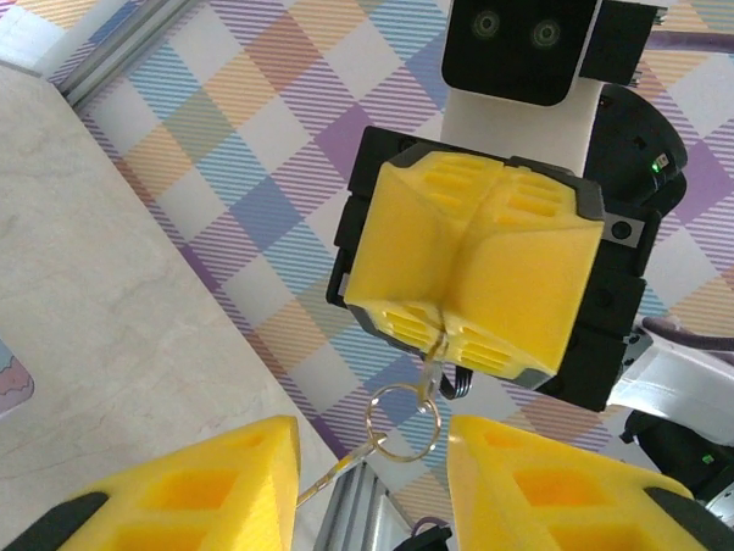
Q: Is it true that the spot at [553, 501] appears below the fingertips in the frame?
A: Yes.
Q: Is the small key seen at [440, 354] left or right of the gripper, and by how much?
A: Right by 14 mm.
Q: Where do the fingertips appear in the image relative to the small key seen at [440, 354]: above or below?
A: Below.
